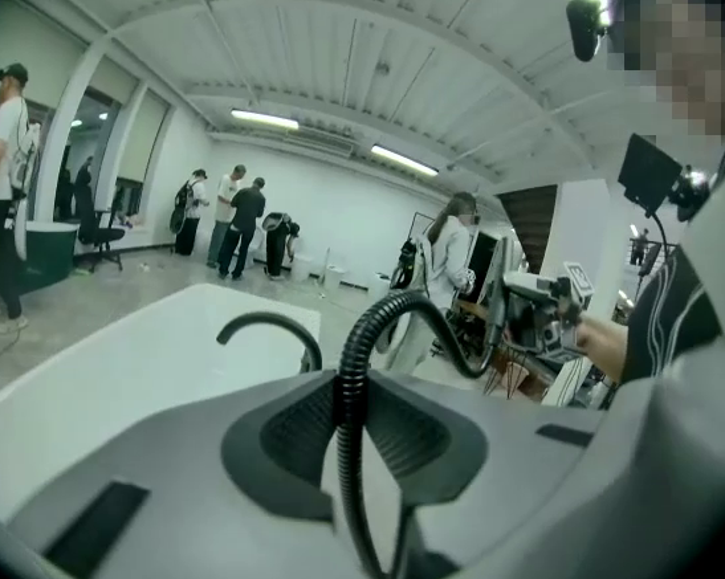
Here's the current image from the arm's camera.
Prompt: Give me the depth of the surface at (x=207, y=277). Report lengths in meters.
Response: 2.334m from the camera.

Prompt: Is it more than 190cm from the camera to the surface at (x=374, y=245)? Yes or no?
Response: yes

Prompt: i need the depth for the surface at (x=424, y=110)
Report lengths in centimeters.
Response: Depth: 183.1cm.

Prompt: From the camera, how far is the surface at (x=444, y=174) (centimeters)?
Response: It's roughly 331.2cm from the lens.

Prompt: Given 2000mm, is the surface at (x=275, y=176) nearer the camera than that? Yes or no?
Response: no

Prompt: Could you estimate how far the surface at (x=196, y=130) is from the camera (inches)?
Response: 93.0in from the camera.

